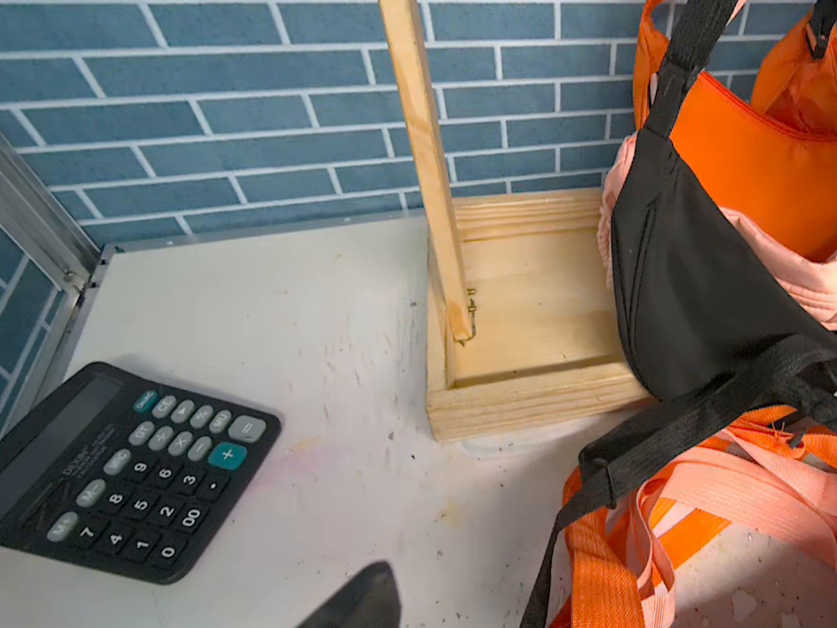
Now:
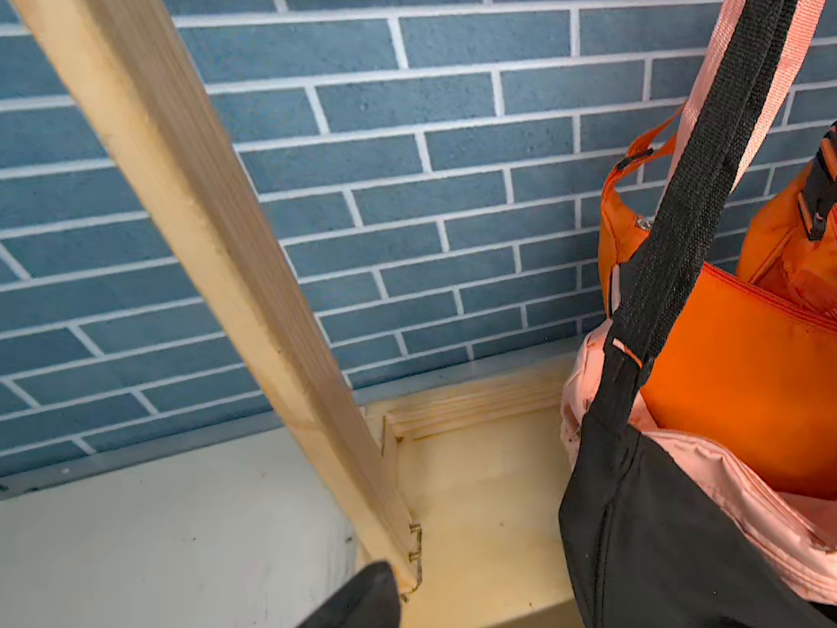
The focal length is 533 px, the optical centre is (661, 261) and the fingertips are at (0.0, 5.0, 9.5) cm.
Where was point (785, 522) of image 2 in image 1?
[789, 252]
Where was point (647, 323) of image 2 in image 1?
[689, 49]
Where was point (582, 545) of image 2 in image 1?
[627, 242]
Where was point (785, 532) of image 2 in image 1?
[789, 257]
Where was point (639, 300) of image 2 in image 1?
[684, 30]
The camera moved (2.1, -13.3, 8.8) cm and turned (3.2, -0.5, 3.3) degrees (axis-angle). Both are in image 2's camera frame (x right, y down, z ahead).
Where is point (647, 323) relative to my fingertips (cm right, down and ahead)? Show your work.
Match in image 1: (689, 49)
Lens distortion: small, but non-square pixels can throw off triangulation
Depth ≈ 25.2 cm
Right of the camera ≈ -0.7 cm
Down from the camera ≈ 2.7 cm
From the fingertips = (right, down, depth) − fingertips = (-0.7, 2.7, 25.2) − (0.0, 5.0, 9.5) = (-0.7, -2.3, 15.7) cm
Between the fingers? no
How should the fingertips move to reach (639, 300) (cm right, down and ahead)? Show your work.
Match in image 1: (684, 30)
Lens distortion: small, but non-square pixels can throw off triangulation
Depth ≈ 25.2 cm
Right of the camera ≈ -1.1 cm
Down from the camera ≈ 1.7 cm
From the fingertips = (right, down, depth) − fingertips = (-1.1, 1.7, 25.2) − (0.0, 5.0, 9.5) = (-1.1, -3.3, 15.7) cm
Between the fingers? no
